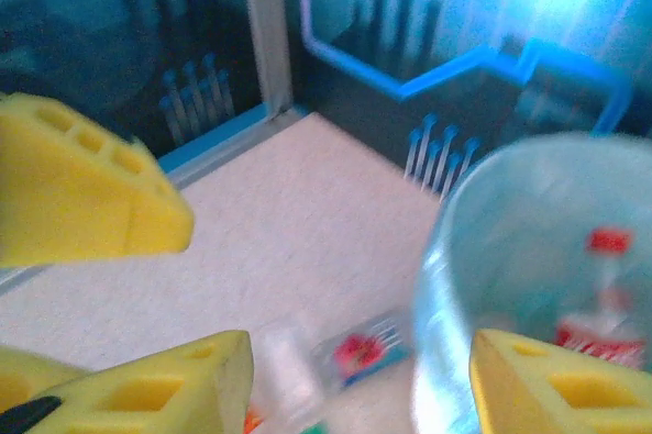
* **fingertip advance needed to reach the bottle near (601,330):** 18 centimetres.
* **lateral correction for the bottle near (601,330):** Right.
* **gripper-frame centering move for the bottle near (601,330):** 19 centimetres to the right, then 17 centimetres down.
